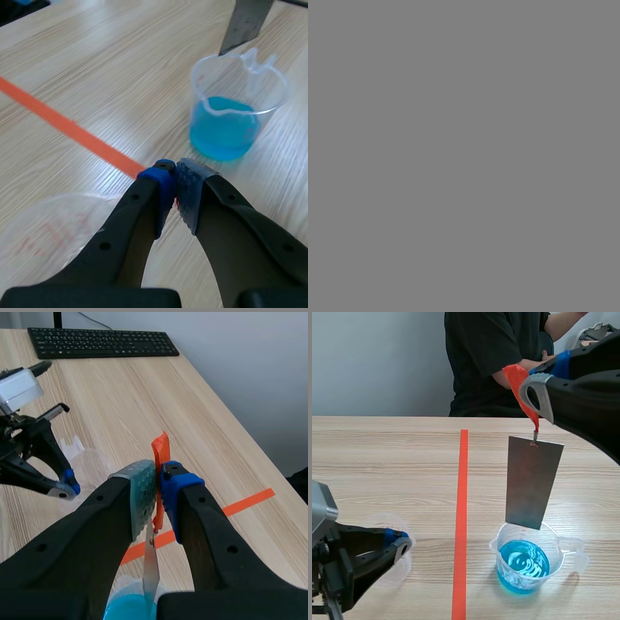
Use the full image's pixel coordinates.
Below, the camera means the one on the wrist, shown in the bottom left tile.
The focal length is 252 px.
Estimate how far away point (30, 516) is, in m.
0.39
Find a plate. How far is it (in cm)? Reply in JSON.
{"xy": [126, 607], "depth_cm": 33.1}
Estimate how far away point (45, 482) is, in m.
0.26
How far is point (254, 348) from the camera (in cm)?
82.8
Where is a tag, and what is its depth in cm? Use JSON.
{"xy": [161, 450], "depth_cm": 12.3}
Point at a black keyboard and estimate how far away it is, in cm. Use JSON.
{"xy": [102, 341], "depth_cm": 70.4}
